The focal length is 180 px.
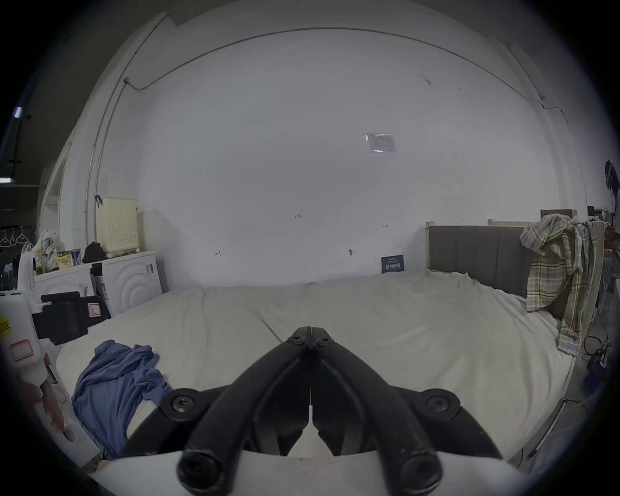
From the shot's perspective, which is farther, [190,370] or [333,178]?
[333,178]

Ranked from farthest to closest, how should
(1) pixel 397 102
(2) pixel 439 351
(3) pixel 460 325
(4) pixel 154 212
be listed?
(4) pixel 154 212
(1) pixel 397 102
(3) pixel 460 325
(2) pixel 439 351

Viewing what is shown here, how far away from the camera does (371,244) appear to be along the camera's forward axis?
1246 mm

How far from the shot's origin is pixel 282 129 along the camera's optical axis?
1190 millimetres

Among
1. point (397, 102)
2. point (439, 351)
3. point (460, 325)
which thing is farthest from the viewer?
point (397, 102)

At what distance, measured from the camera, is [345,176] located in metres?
1.211

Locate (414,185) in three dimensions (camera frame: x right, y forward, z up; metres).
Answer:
(0.791, 1.194, 0.472)

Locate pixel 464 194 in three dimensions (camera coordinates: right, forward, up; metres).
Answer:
(1.343, 1.174, 0.462)

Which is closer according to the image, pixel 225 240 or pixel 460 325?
pixel 460 325

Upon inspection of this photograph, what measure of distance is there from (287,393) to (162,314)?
1.049 m

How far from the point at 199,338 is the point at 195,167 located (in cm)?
133.1

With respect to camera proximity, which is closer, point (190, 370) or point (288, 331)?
point (190, 370)

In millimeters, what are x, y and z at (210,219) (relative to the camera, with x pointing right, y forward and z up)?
(-768, 1271, 222)

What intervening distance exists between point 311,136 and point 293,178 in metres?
0.357

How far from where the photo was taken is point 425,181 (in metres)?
1.186

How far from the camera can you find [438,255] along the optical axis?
3.311ft

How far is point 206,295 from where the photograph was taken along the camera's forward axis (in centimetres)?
104.0

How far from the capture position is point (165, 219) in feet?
4.228

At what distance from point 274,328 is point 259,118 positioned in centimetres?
145.7

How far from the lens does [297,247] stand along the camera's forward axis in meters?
1.265

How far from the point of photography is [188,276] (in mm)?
1323

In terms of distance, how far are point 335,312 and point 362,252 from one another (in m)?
0.638

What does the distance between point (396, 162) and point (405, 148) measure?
163 millimetres
